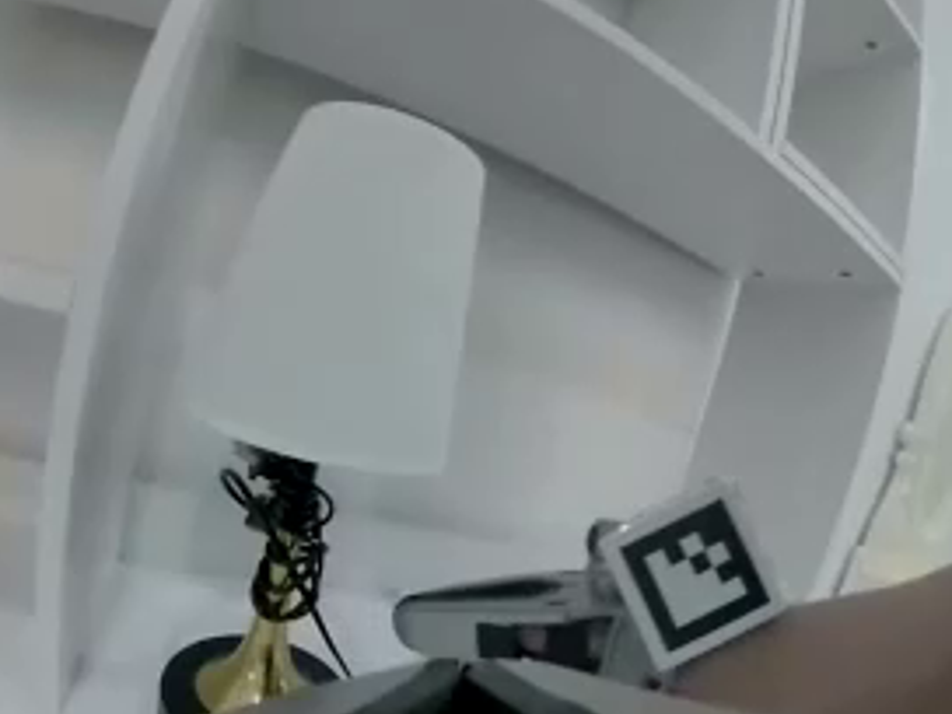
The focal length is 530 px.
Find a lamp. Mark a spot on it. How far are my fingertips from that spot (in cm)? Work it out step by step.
Where the fingertips would meet: at (503, 661), depth ≈ 11.0 cm
Lamp: at (355, 299), depth ≈ 23.1 cm
Forward = object depth - fingertip depth = 23.1 - 11.0 = 12.1 cm
Right of the fingertips ≈ -5.9 cm
Down from the fingertips ≈ -10.7 cm
Straight-line distance = sqrt(forward^2 + right^2 + down^2) = sqrt(12.1^2 + (-5.9)^2 + (-10.7)^2) = 17.2 cm
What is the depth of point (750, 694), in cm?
19.3
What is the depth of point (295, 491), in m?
0.299
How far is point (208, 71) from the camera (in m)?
0.286
